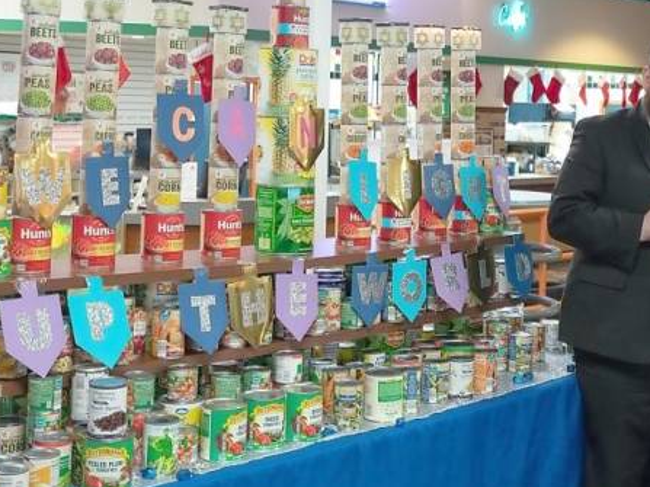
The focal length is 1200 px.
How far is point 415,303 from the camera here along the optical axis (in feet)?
12.2

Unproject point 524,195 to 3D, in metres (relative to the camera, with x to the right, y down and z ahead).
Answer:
(1.80, -0.44, 10.77)

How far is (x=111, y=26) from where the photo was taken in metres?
2.97

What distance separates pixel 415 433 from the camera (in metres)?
3.36

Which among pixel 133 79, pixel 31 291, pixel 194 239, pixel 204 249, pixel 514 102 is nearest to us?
pixel 31 291

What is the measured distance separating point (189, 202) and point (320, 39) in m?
2.99

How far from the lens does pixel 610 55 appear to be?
16.8 m

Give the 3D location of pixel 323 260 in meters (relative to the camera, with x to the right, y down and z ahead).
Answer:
(0.00, 0.05, 3.41)

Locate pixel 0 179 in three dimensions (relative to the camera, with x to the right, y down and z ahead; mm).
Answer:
(-729, -144, 2738)

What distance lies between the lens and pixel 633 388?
12.0ft

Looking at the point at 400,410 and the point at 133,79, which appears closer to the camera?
the point at 400,410

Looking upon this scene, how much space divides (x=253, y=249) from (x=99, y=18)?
2.74ft

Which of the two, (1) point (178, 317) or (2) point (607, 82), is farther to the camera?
(2) point (607, 82)

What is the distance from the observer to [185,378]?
305 cm

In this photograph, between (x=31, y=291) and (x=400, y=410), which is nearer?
(x=31, y=291)

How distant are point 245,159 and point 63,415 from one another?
0.86 meters

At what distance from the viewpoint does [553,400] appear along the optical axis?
12.5 ft

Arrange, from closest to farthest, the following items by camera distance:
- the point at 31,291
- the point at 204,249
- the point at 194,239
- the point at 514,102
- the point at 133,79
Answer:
the point at 31,291
the point at 204,249
the point at 194,239
the point at 133,79
the point at 514,102

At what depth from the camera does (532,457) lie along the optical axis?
379cm

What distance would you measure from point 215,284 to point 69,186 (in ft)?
1.50

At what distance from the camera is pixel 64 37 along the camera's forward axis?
10163 mm

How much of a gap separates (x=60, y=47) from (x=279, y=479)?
119 centimetres

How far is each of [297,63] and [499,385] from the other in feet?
4.04
